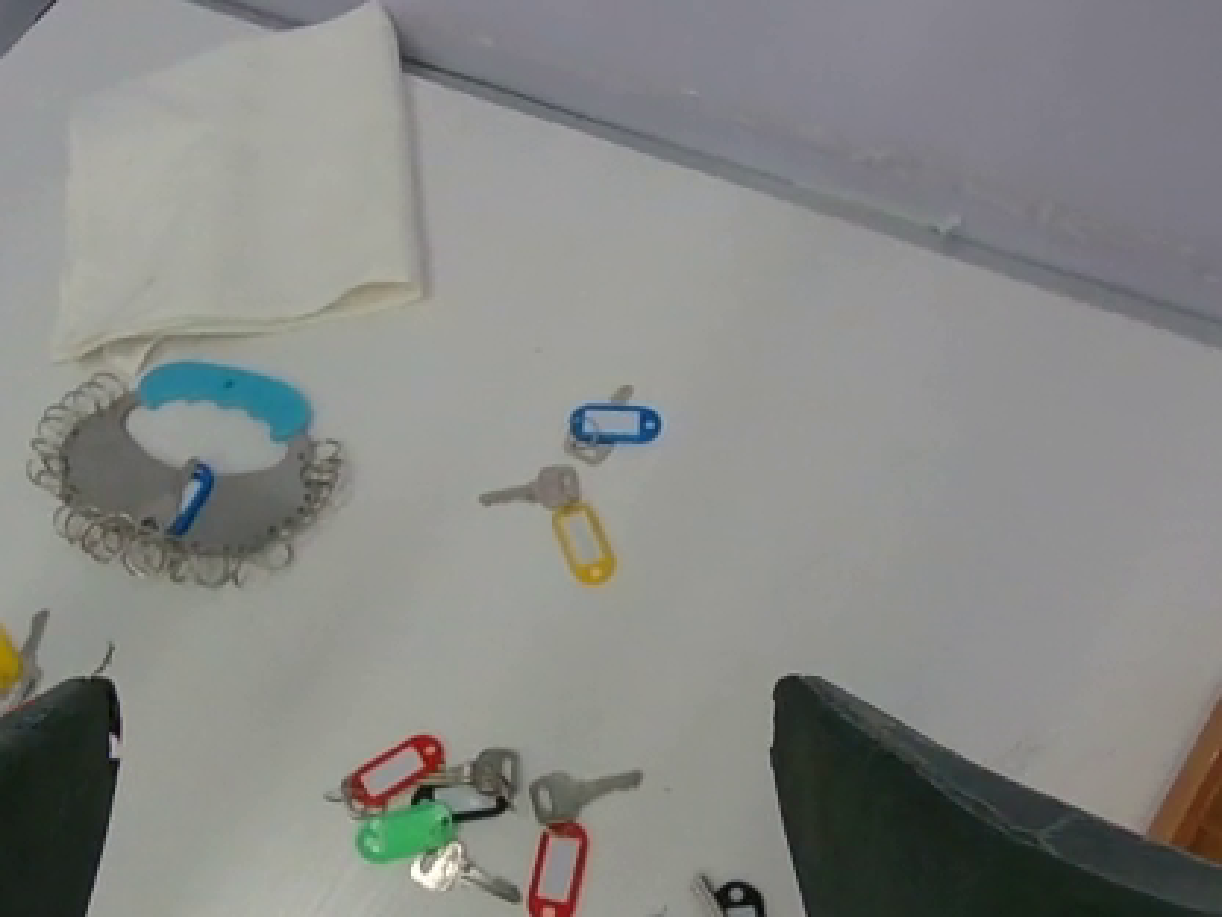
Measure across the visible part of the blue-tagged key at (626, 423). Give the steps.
True size ≈ 4.7 cm
Edge pixels: (571, 423), (659, 423)
Size in pixels = 659 − 571 = 88 px
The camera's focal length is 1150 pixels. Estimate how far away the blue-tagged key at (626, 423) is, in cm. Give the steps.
Distance = focal length × true size / size in pixels = 1150 × 4.7 / 88 = 61.4 cm
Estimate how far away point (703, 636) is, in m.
0.562
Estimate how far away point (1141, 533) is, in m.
0.541
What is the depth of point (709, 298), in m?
0.648
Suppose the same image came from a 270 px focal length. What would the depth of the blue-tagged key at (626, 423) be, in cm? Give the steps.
Distance = focal length × true size / size in pixels = 270 × 4.7 / 88 = 14.4 cm
